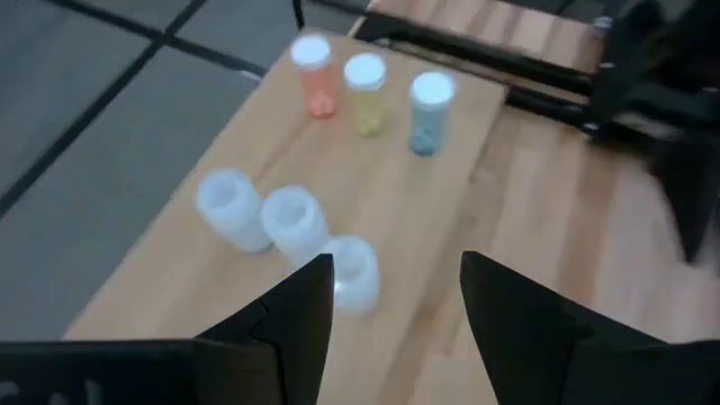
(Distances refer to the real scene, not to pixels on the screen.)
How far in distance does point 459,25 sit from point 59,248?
4.647ft

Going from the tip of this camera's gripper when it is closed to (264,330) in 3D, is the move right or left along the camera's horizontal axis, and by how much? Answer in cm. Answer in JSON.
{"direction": "left", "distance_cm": 2.7}

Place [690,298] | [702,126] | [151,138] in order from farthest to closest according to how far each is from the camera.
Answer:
[151,138] > [690,298] > [702,126]

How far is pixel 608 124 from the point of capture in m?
0.425

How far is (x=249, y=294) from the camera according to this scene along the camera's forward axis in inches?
9.37

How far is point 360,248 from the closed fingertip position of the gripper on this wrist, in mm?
77

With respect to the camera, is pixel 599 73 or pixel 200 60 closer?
pixel 599 73

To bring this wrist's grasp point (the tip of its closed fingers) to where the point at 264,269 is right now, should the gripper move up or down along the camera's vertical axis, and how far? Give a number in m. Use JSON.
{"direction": "down", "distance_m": 0.023}

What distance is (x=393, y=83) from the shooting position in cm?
30.6

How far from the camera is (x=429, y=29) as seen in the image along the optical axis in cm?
51.5

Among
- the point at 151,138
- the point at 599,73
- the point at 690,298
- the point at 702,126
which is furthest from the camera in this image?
the point at 151,138

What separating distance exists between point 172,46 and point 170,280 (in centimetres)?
169.8

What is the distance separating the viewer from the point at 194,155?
1.333m

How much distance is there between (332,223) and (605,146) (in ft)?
1.237

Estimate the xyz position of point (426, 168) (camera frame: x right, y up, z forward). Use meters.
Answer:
(0.047, 0.028, 0.271)

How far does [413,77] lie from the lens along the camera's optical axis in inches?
12.15

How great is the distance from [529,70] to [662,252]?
0.265 meters

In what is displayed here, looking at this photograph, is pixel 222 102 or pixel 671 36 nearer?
pixel 671 36

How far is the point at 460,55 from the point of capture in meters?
0.500

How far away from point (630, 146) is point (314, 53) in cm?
40.2

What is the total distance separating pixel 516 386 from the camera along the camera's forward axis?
0.245 feet

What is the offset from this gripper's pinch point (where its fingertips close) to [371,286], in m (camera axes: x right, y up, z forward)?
(-0.006, -0.024, 0.088)

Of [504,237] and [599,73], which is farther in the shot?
[599,73]

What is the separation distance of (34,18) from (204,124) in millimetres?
1160

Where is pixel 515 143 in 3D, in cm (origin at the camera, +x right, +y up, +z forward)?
(18.9, 7.8, 45.1)

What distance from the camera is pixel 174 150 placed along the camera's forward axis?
1352mm

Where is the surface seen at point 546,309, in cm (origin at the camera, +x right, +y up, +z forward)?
(3.5, -2.0, 6.9)
